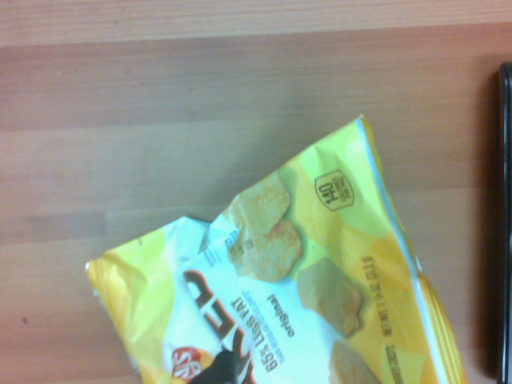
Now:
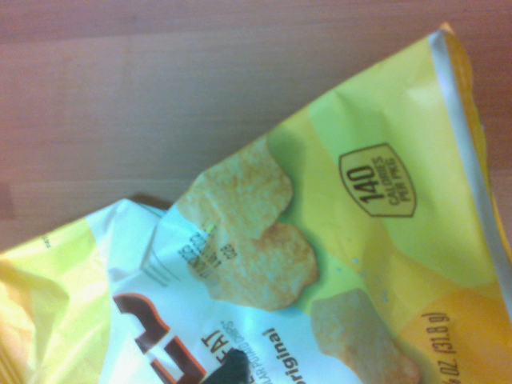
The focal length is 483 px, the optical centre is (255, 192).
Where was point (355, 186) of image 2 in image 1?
[323, 195]
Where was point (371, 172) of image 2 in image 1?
[331, 186]
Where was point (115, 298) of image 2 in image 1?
[184, 273]
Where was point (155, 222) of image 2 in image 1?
[204, 228]
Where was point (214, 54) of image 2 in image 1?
[237, 133]
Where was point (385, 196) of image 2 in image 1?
[338, 197]
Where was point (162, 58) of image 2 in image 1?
[207, 135]
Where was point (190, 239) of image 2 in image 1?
[230, 234]
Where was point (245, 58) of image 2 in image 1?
[255, 135]
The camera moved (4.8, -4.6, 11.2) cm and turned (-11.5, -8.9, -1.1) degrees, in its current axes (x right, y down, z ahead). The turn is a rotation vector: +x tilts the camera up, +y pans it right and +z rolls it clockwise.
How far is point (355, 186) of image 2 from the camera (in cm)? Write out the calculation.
In image 1: (323, 195)
Lens distortion: small
With the camera's turn undone = (323, 195) rotated by (11.5, 8.9, 1.1) degrees = (405, 97)
Shift in y = 97 − 186 = -89 px
Pixels from centre = 97 − 192 = -95 px
Depth = (focal length × move down − pixels from centre × move ahead) ÷ shift = (483 × (-4.6) − (-95) × 11.2) ÷ (-89) = (-2221.8 − (-1064)) ÷ (-89) = -1157.8 ÷ (-89) = 13.0 cm
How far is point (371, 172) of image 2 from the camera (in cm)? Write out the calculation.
In image 1: (331, 186)
Lens distortion: small
With the camera's turn undone = (331, 186) rotated by (11.5, 8.9, 1.1) degrees = (415, 87)
Shift in y = 87 − 172 = -85 px
Pixels from centre = 87 − 192 = -105 px
Depth = (focal length × move down − pixels from centre × move ahead) ÷ shift = (483 × (-4.6) − (-105) × 11.2) ÷ (-85) = (-2221.8 − (-1176)) ÷ (-85) = -1045.8 ÷ (-85) = 12.3 cm
